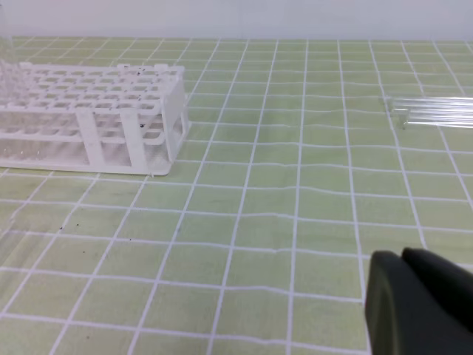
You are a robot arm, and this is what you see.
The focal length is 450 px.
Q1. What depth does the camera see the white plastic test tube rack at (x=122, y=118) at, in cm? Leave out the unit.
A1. 40.4

